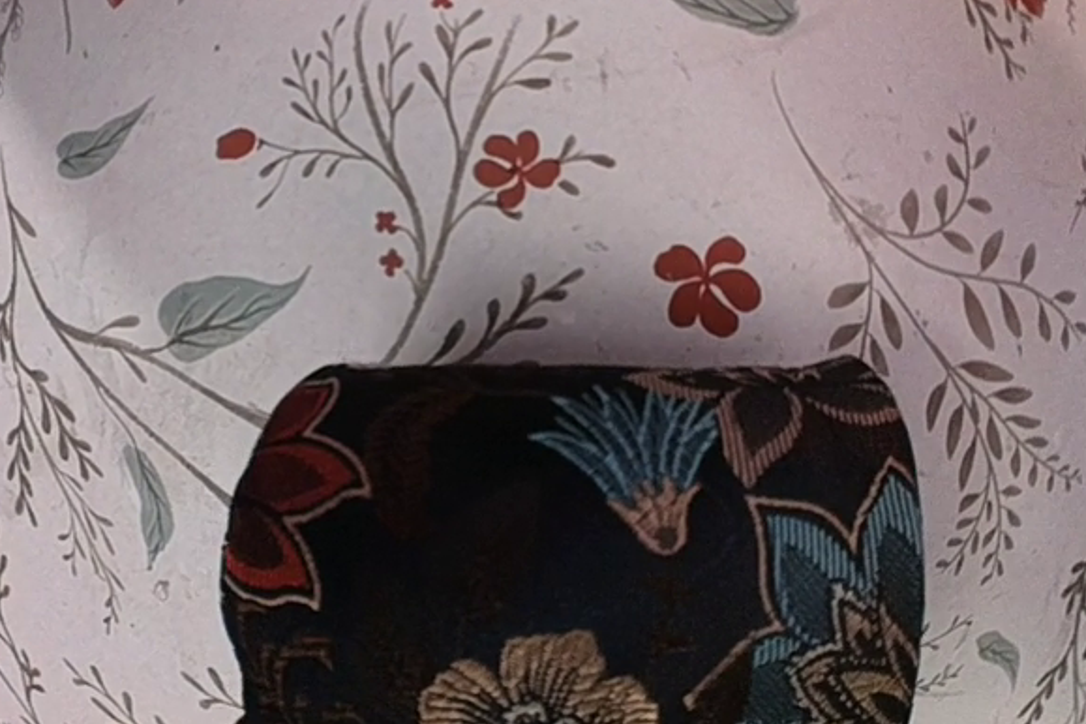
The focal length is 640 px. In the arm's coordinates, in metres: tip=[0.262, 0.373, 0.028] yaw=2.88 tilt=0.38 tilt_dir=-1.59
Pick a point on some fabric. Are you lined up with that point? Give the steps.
Fabric: at (514, 576)
Spot straight below the gripper: (529, 615)
Gap right in the image ≈ 0.003 m
Gap up in the image ≈ 0.034 m
Image right, in the arm's axes = (cos(yaw), sin(yaw)) = (cos(2.88), sin(2.88)) = (-0.966, 0.259)
Image up, in the arm's axes = (-sin(yaw), cos(yaw)) = (-0.259, -0.966)
Move = gap right × image right + gap up × image up = 0.003 × (-0.966, 0.259) + 0.034 × (-0.259, -0.966) = (-0.012, -0.032) m
New position = tip + move = (0.262, 0.373) + (-0.012, -0.032) = (0.250, 0.341) m
Distance to move = √((-0.012)² + (-0.032)²) = 0.034 m
Lined up (within 0.02 m)? 0.034 ≥ 0.02, so no
